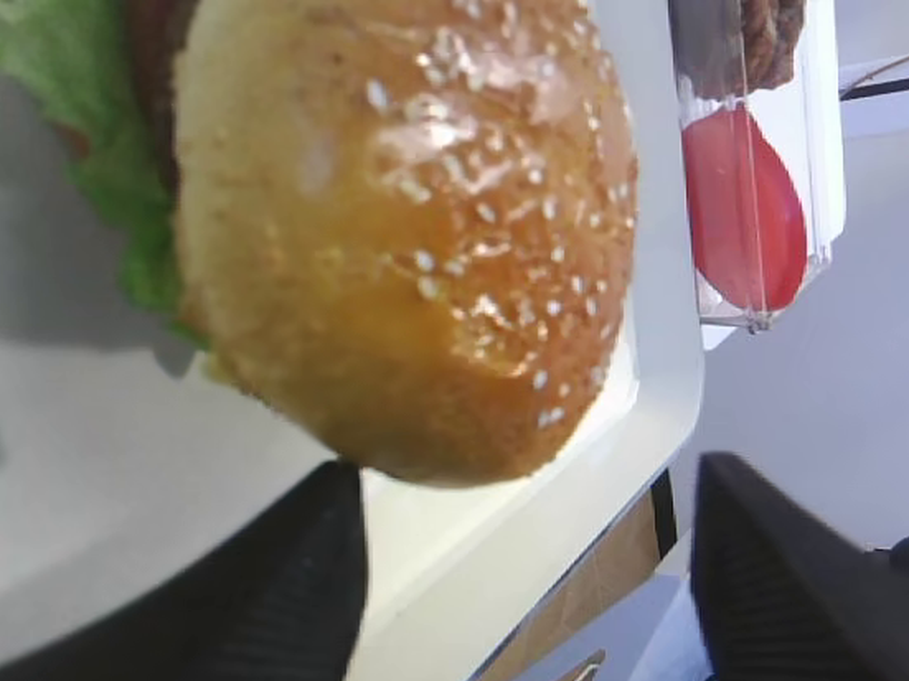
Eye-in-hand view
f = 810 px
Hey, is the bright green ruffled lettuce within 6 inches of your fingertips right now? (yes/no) Yes.
